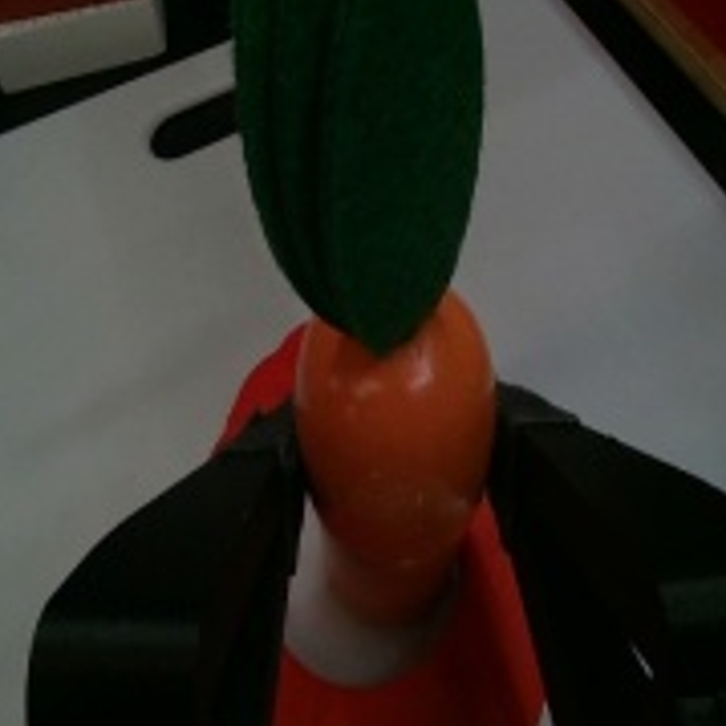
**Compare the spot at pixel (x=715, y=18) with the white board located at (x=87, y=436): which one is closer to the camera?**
The white board located at (x=87, y=436).

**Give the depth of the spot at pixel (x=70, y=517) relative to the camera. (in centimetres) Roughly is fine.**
17 cm.

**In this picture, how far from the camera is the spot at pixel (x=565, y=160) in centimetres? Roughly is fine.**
22 cm.

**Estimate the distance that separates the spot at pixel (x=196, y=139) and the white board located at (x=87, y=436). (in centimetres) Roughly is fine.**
10 cm.

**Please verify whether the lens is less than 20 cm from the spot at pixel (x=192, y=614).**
Yes.

